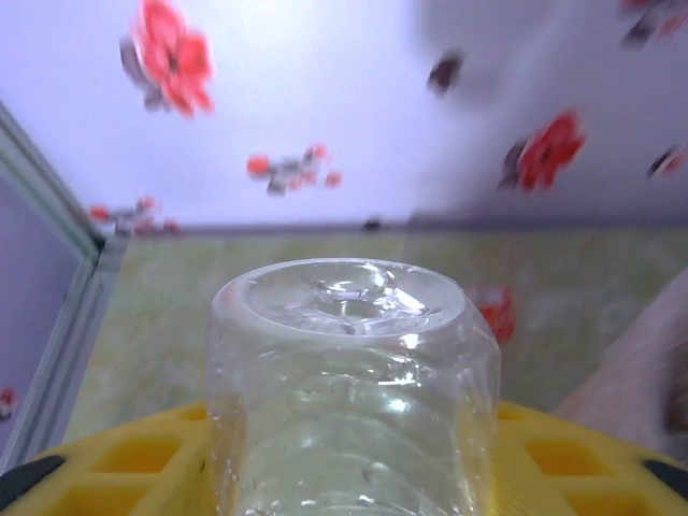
How far back from the lens is the point at (547,46) (centimeters)? Leave out the unit. 40
Tell me how far into the scene the point at (510,66) sits, measured from the camera. Use centimeters. Leave out the unit. 41
Has the point at (434,252) got more than 100 cm of space between it and the camera? no
Which has more distance from the camera: the point at (86,126) or the point at (540,456)? point at (86,126)
What's the straight distance from the point at (540,456) over to the point at (37,339) (centimeters)? Leave out the unit. 61
What's the 3D distance the point at (547,46) to the point at (86,126) (centimeters)? Leave out the unit. 48
How far into the scene is the point at (37,339), counting from the camera (centimeters)? Leave out the unit. 52
